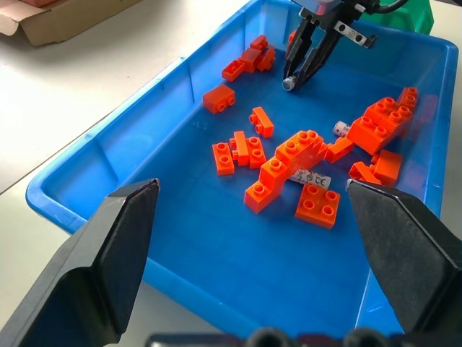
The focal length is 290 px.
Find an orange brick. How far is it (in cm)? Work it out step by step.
Location: (318, 204)
Edges: (300, 200), (336, 211)
Size in pixels = sqrt((336 - 300)**2 + (211 - 200)**2) = 38 px
Real size ~ 2.9 cm
Depth = focal length * real size / size in pixels = 290 * 2.9 / 38 = 22.1 cm
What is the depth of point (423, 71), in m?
0.31
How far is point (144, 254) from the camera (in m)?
0.08
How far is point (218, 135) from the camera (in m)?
0.28
